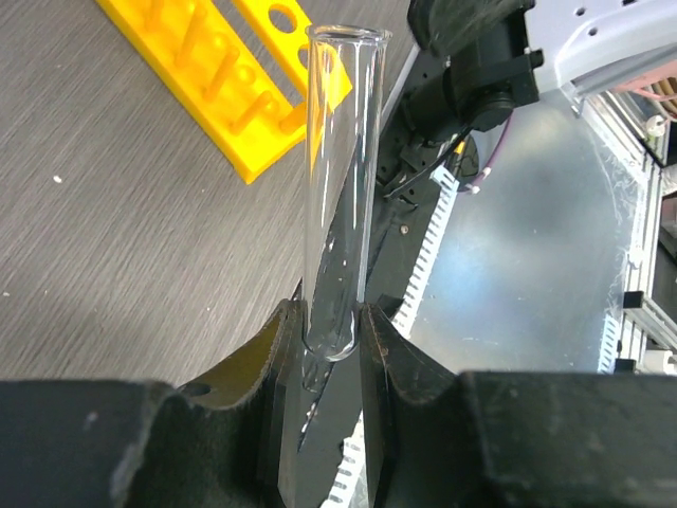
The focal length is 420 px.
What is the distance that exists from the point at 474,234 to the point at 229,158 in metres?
0.297

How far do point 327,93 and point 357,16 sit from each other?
39.8 centimetres

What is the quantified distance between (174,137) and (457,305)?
12.88 inches

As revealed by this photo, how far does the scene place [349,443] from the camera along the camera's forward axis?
1.192ft

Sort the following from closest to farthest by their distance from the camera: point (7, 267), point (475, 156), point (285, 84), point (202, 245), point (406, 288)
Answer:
point (7, 267), point (202, 245), point (285, 84), point (406, 288), point (475, 156)

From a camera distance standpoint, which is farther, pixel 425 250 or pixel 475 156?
pixel 475 156

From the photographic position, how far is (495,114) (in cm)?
35.4

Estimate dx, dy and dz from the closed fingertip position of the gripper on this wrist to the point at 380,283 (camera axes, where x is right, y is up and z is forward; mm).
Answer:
(43, -8, 256)

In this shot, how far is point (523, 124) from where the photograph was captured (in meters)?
0.577

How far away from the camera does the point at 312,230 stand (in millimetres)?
133

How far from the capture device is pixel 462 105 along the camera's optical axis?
0.366m

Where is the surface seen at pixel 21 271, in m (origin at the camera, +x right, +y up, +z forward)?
(-0.201, -0.010, 0.260)

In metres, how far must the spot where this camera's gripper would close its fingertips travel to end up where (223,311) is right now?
0.196

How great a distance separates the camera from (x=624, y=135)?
74.0 centimetres

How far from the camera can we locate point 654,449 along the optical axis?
0.031 meters

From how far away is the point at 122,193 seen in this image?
29.7 centimetres

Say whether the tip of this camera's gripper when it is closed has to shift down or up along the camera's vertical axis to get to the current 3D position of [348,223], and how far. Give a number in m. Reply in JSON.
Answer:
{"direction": "up", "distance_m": 0.028}

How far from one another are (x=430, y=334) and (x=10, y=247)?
0.357m

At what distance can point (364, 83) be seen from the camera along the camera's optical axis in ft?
0.358

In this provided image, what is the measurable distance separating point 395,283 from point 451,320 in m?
0.086

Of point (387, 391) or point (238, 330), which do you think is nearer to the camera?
point (387, 391)

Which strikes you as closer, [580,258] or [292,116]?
[292,116]

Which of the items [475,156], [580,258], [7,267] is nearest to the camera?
[7,267]

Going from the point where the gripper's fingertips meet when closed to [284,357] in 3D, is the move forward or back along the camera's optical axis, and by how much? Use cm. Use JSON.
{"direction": "back", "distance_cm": 5.3}

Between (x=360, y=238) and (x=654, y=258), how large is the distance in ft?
2.652

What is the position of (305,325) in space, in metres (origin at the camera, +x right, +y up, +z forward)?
(-0.011, -0.023, 0.138)

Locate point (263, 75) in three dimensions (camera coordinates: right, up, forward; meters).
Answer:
(-0.065, 0.154, 0.353)
